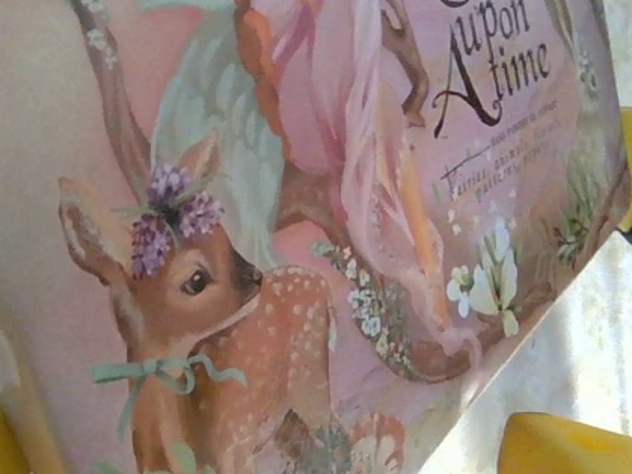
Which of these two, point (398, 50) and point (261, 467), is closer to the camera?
point (261, 467)

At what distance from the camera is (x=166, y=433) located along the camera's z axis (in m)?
0.09

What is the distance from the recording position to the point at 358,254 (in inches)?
4.75

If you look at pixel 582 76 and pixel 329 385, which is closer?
pixel 329 385

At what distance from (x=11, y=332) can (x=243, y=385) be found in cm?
3.9

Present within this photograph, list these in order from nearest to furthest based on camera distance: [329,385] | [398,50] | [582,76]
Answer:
[329,385] < [398,50] < [582,76]

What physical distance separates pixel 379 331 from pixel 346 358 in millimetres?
12

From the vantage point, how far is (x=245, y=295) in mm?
97

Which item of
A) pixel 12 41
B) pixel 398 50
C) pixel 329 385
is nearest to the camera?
pixel 12 41

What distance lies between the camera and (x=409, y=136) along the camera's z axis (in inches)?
5.39

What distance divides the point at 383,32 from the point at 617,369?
1.524 ft

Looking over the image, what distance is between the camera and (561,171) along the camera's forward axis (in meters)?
0.20

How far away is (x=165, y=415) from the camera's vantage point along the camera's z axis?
0.09m

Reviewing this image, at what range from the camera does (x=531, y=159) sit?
18.5 cm

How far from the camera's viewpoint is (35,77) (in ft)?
0.24

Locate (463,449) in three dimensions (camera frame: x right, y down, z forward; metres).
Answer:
(0.077, 0.112, 0.323)

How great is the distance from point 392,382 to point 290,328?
0.04 metres

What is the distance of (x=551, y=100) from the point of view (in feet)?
0.64

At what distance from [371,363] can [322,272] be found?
0.081ft

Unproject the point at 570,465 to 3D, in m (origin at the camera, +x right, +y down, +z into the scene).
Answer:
(0.032, 0.029, 0.079)

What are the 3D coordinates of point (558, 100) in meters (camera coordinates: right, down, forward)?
(0.078, -0.044, 0.199)

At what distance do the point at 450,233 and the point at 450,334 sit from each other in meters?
0.03

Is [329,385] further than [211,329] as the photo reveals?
Yes
